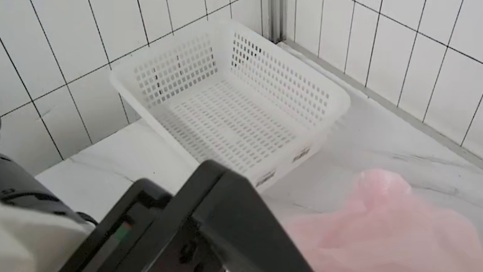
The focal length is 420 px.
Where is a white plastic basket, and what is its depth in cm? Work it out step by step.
Position in the image: (242, 106)
Opposite edges: (181, 154), (267, 40)
Size in pixels = √((267 − 181)² + (154 − 40)²) = 143 px
Physical size ≈ 24.7 cm
Distance from the camera = focal length × physical size ÷ size in pixels = 420 × 24.7 ÷ 143 = 72.5 cm
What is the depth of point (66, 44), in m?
0.683
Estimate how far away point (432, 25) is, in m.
0.675
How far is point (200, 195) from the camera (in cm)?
13.7
